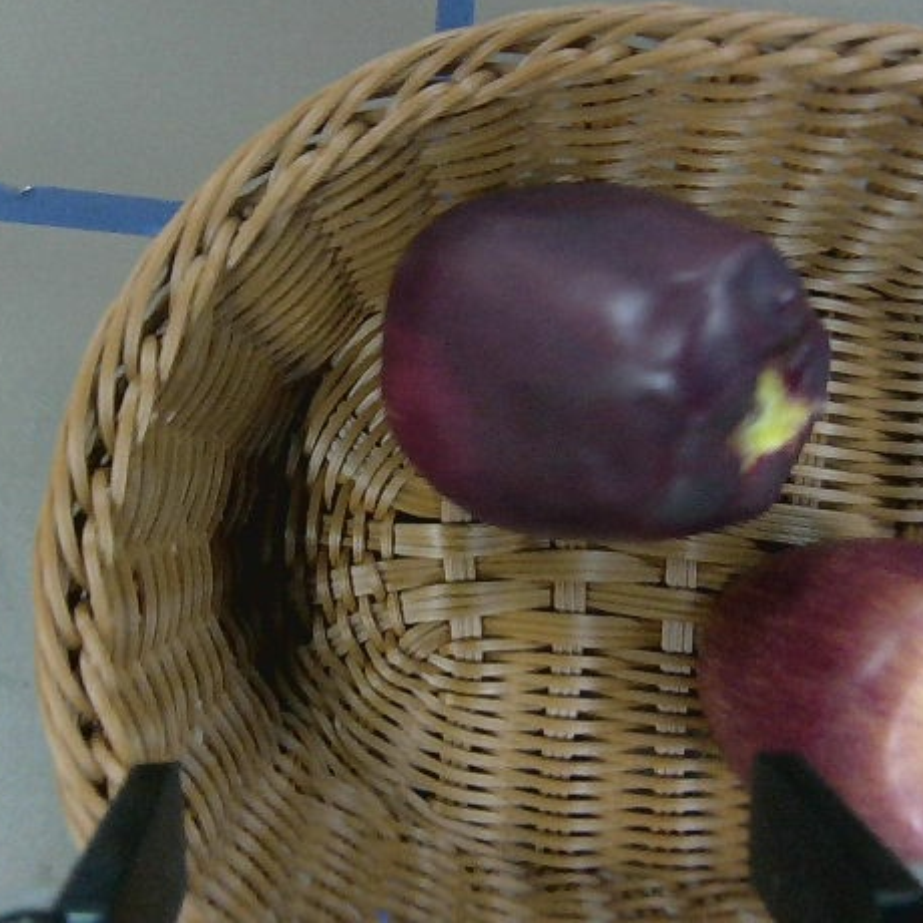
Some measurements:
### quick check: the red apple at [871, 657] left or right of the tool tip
Right

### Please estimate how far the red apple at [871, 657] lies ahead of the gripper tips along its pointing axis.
0.037 meters

